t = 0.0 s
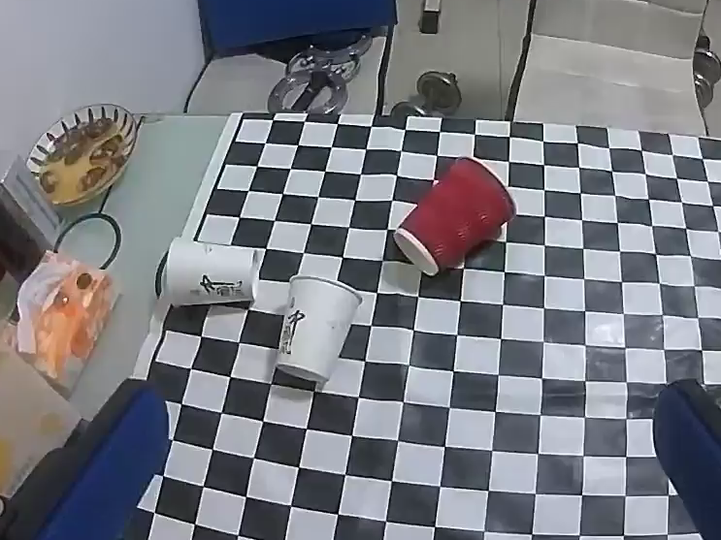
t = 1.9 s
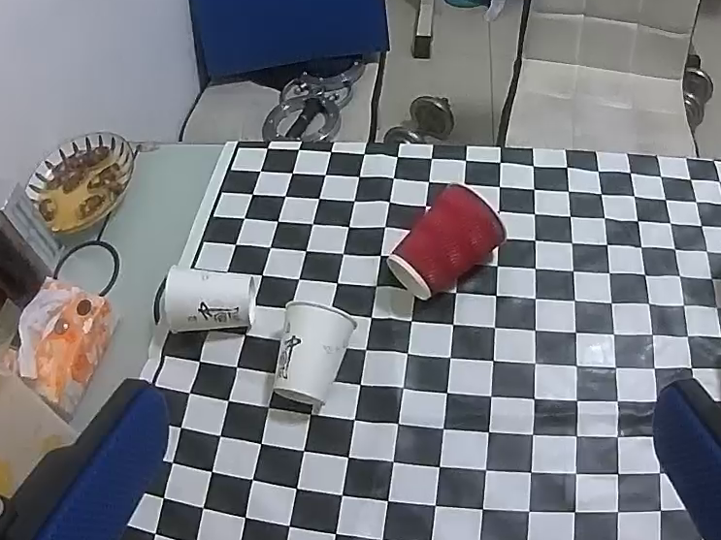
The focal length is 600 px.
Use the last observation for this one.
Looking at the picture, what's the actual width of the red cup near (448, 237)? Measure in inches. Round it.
3

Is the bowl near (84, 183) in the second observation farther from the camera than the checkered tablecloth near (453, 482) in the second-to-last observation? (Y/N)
Y

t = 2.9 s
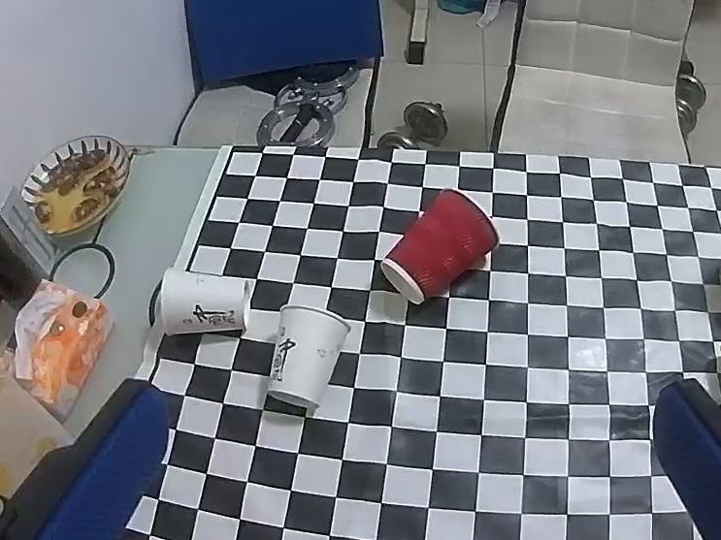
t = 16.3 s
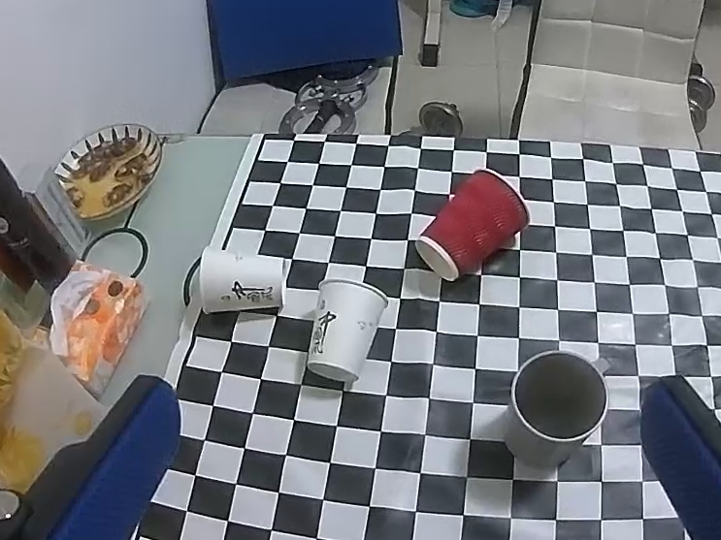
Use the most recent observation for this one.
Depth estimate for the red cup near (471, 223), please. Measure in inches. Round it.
25

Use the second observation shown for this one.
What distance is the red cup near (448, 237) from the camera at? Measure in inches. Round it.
24

